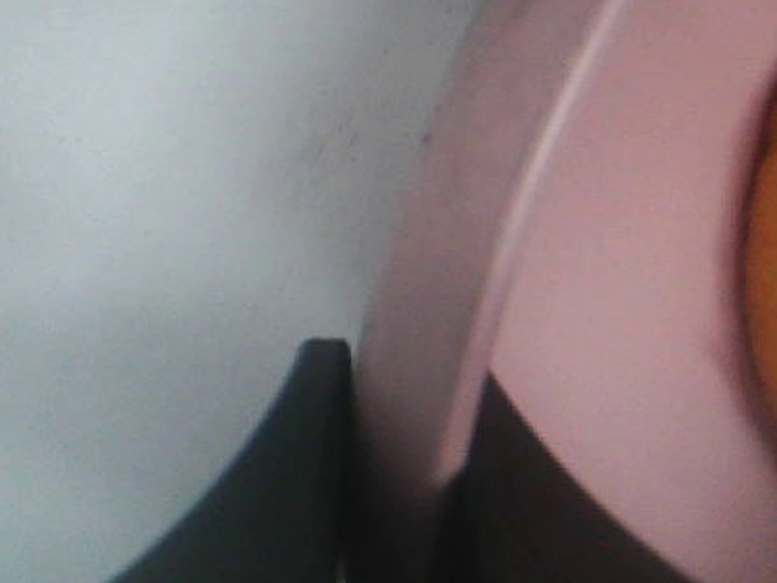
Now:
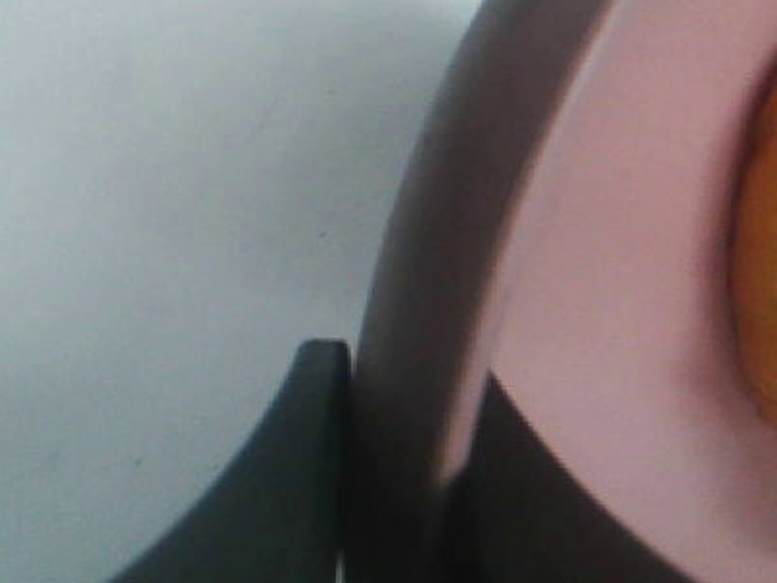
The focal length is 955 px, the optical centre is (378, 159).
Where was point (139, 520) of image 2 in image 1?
out of view
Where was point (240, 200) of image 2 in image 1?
out of view
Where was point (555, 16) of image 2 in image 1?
moved
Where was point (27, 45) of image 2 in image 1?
out of view
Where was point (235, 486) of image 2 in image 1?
on the gripper
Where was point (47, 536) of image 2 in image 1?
out of view
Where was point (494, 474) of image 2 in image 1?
on the gripper
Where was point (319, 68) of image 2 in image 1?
out of view
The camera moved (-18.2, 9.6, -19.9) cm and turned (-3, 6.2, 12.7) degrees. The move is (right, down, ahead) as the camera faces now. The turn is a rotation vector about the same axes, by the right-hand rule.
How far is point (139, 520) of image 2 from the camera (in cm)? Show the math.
Match in image 1: out of view, so can't triangulate
Depth by eye ≈ 27.1 cm
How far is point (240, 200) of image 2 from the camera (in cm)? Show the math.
Match in image 1: out of view, so can't triangulate
Depth by eye ≈ 27.7 cm
